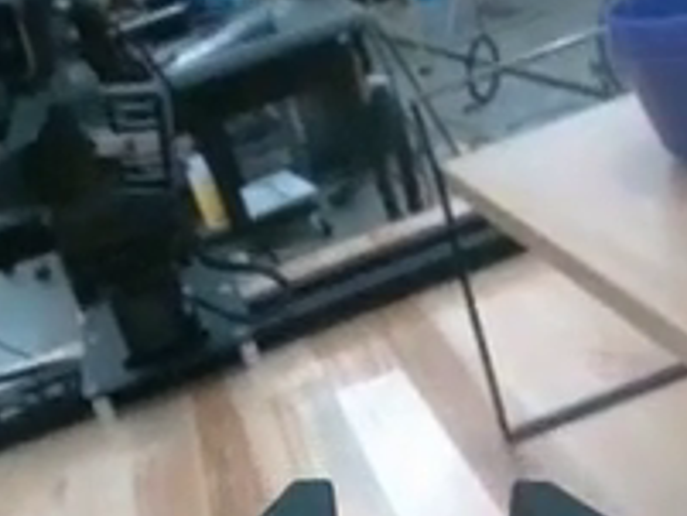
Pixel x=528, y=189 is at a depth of 0.431 meters.
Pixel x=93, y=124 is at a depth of 0.569 meters.
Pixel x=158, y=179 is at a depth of 0.585 meters.
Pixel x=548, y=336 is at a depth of 0.670 meters.
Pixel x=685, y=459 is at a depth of 0.501 meters.
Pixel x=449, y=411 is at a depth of 0.618 meters.
